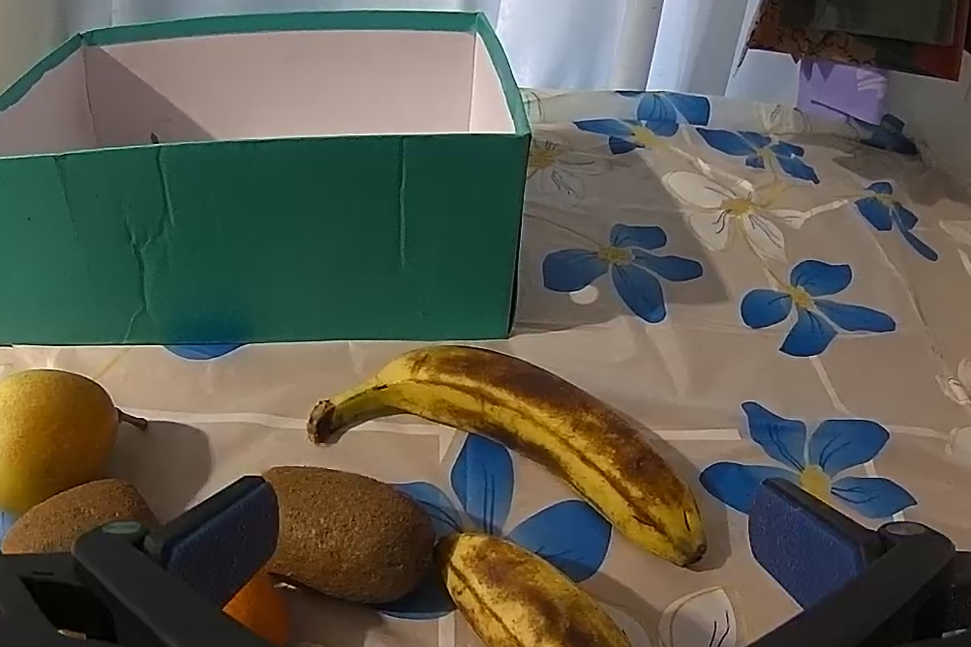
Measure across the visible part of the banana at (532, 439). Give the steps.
Actual size ~ 14.4 cm
Opposite edges: (365, 383), (691, 492)
Size in pixels = sqrt((691 - 365)**2 + (492 - 383)**2) = 344 px
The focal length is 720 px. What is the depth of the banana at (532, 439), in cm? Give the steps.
Distance from the camera = focal length * actual size / size in pixels = 720 * 14.4 / 344 = 30.1 cm
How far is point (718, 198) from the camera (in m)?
0.50
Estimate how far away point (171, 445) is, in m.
0.28
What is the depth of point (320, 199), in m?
0.30
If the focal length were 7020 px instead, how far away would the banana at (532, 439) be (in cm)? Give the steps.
Distance from the camera = focal length * actual size / size in pixels = 7020 * 14.4 / 344 = 293.9 cm
